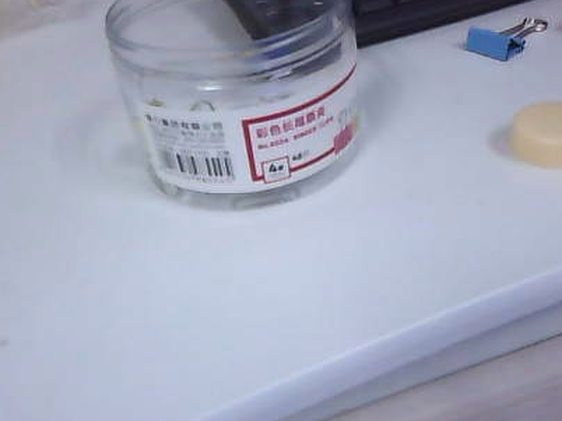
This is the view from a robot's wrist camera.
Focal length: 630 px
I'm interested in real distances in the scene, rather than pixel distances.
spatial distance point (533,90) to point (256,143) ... 145 millimeters
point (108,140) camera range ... 318 millimeters
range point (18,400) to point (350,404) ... 109 millimeters
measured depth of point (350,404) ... 221 millimeters
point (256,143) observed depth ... 241 millimeters
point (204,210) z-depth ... 263 millimeters
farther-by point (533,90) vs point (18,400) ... 103 millimeters
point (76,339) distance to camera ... 215 millimeters
